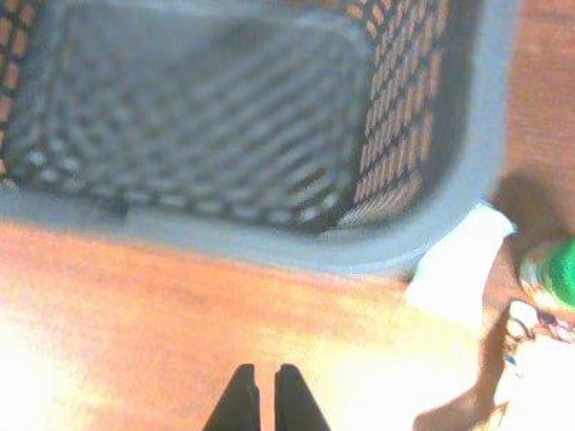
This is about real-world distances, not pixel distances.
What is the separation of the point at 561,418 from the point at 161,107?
1.595ft

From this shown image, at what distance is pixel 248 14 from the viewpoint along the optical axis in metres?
0.48

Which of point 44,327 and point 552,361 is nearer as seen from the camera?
point 552,361

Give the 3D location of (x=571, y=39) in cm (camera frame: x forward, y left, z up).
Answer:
(50.2, -30.2, 18.8)

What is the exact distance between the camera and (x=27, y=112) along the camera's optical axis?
477mm

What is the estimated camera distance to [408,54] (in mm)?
319

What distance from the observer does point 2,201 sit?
0.21 m

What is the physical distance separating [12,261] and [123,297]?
131 mm

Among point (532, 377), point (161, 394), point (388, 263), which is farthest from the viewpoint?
point (161, 394)

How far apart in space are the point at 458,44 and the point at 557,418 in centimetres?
37.7

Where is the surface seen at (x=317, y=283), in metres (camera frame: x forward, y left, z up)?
(0.470, -0.030, -0.068)

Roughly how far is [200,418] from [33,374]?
0.594ft

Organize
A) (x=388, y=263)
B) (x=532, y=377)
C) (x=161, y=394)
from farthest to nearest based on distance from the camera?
(x=161, y=394), (x=532, y=377), (x=388, y=263)

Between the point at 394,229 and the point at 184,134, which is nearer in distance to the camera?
the point at 394,229

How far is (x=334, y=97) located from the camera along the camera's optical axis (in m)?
0.47

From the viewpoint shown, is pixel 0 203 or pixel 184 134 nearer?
pixel 0 203

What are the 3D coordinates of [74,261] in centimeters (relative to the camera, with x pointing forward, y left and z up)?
(48.2, 22.6, -4.9)

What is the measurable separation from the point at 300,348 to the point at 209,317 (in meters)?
0.10

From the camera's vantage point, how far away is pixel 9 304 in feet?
1.57

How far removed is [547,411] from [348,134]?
31.6cm

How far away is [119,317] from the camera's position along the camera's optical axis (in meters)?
0.47

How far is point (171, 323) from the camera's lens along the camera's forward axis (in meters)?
0.47

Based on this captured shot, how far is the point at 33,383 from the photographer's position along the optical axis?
1.526ft
